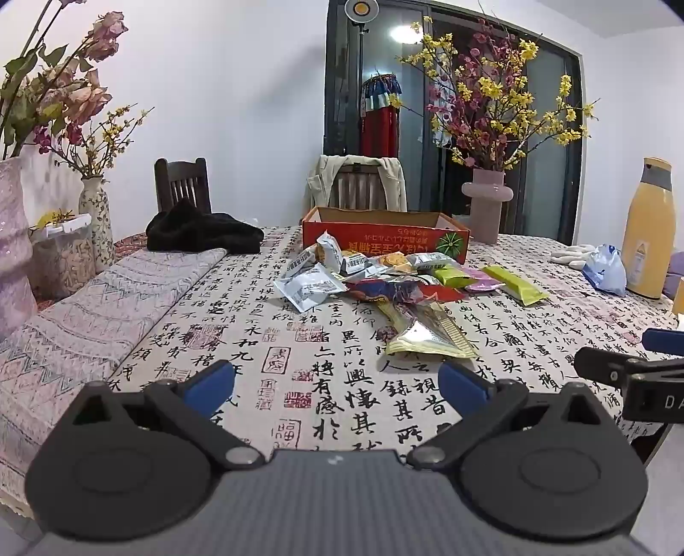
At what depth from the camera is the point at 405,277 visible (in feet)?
1.232

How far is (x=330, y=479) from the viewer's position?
0.172 ft

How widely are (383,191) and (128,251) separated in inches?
49.44

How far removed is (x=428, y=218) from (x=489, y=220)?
0.572 feet

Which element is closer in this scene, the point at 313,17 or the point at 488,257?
the point at 488,257

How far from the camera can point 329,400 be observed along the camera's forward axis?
246 millimetres

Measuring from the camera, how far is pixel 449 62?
708 mm

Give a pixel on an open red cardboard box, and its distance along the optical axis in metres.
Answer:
(385,233), 0.591 metres

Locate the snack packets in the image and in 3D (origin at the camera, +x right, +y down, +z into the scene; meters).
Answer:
[385,282], at (0.057, -0.001, 0.376)

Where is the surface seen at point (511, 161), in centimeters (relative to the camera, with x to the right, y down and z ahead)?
(47.0, -33.0, 72.9)

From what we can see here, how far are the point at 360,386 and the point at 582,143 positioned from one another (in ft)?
10.452

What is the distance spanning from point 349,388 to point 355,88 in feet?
7.230

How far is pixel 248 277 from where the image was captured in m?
0.505

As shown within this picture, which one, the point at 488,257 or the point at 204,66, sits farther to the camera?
the point at 204,66

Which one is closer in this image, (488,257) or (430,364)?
(430,364)

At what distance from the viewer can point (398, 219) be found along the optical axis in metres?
0.795

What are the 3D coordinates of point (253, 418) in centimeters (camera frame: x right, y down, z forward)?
(-6.4, 10.2, 22.3)

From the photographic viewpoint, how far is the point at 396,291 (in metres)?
0.359

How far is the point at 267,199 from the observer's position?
2.049 meters
